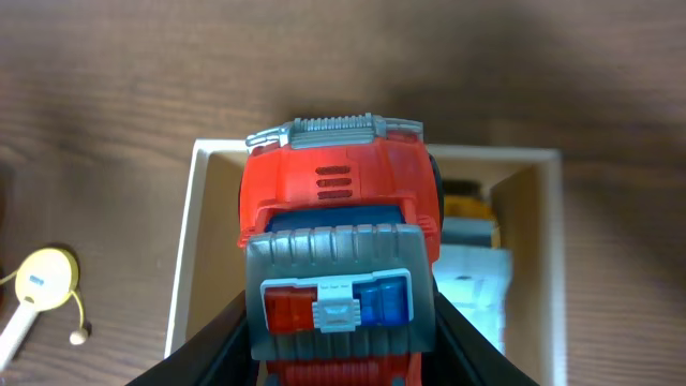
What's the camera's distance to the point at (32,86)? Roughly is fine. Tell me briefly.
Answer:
Seen from the camera, the point at (32,86) lies at a depth of 33cm.
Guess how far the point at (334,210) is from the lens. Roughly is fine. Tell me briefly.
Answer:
Relative to the camera, the point at (334,210) sits at a depth of 8cm.
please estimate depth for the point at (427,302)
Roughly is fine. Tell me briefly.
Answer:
The point at (427,302) appears at a camera distance of 7cm.
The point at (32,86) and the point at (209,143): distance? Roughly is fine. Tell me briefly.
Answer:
The distance of the point at (32,86) from the point at (209,143) is about 28cm.
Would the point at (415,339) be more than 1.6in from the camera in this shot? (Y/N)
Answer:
Y
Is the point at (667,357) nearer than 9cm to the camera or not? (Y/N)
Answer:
N
